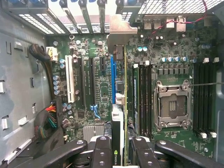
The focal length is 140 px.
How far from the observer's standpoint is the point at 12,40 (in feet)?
0.528

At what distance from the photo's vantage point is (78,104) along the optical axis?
0.266 metres

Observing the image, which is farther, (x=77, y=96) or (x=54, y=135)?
(x=77, y=96)

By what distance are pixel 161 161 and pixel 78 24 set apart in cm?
20.0

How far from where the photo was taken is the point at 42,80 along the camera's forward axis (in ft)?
0.771

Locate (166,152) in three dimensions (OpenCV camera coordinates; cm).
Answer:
(3.7, 4.5, 9.1)

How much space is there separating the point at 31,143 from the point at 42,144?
0.053 feet

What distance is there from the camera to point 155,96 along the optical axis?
260mm

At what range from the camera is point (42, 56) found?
0.652 feet

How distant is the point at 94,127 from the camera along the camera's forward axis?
0.880 ft

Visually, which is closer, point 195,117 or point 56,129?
point 56,129

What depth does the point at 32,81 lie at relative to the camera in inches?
8.00

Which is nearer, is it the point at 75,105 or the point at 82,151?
the point at 82,151

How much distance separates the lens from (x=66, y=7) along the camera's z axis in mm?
151

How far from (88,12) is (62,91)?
0.153 metres

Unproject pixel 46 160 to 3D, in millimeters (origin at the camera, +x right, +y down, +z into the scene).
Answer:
(-37, 42, 77)

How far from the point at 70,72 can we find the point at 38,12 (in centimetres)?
11.1

